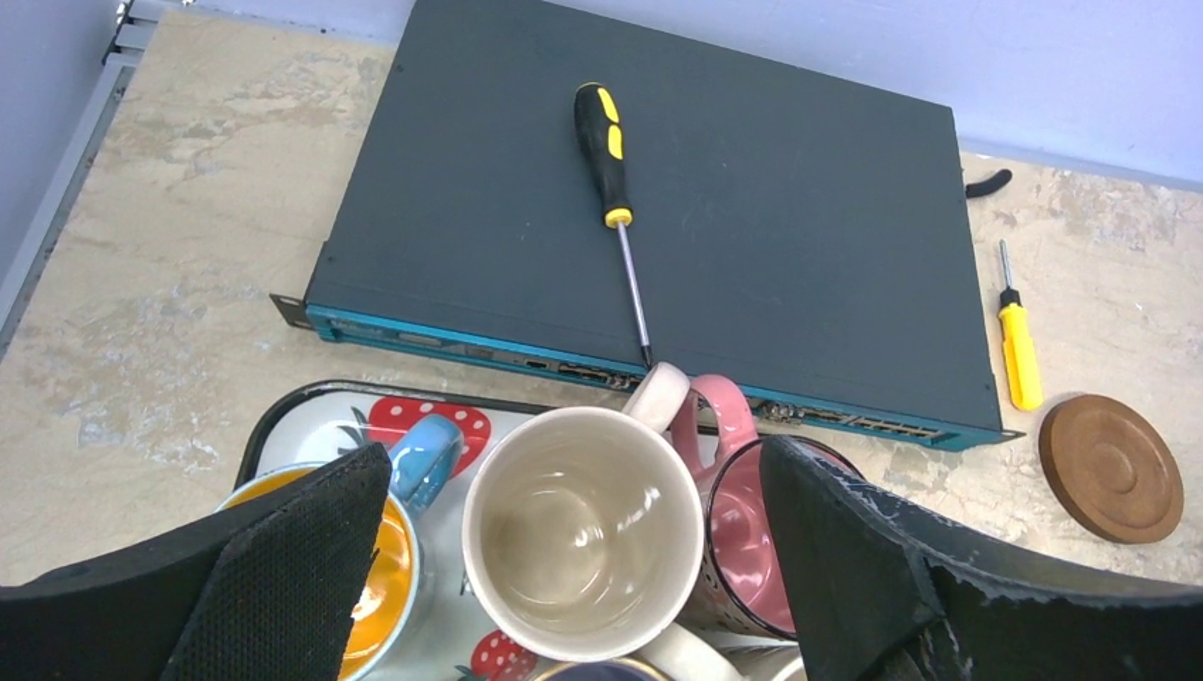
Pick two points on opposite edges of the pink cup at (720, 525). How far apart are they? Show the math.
Real size ~ 11.3 cm
Edges: (693, 380), (740, 633)
Apparent size = sqrt((740 - 693)**2 + (633 - 380)**2) = 257 px
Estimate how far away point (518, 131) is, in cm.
41.1
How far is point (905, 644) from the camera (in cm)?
8.0
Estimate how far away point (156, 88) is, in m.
0.422
